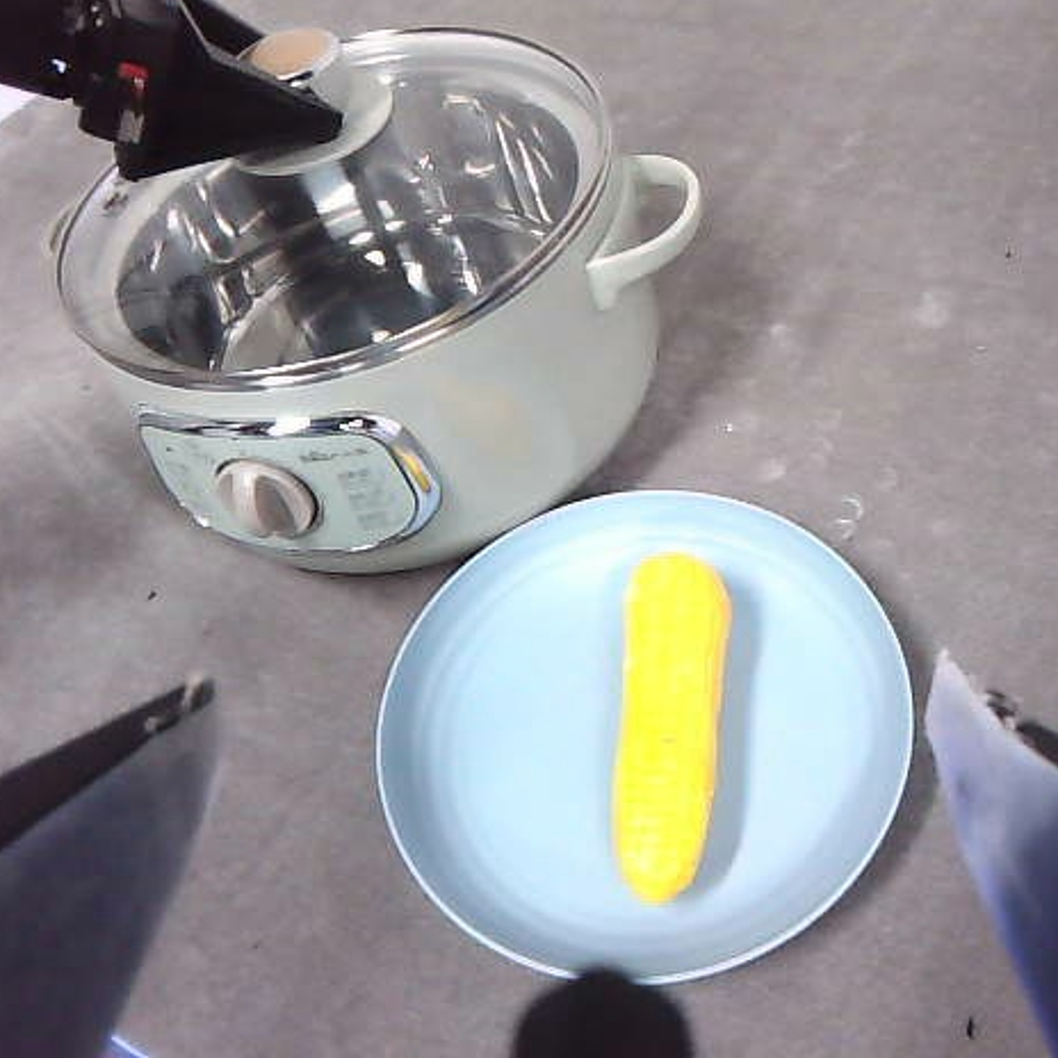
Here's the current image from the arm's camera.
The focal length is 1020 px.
| the light-blue plate range from camera | 0.412 meters |
| the corn length | 0.129 meters |
| grip width for the corn | 0.034 meters |
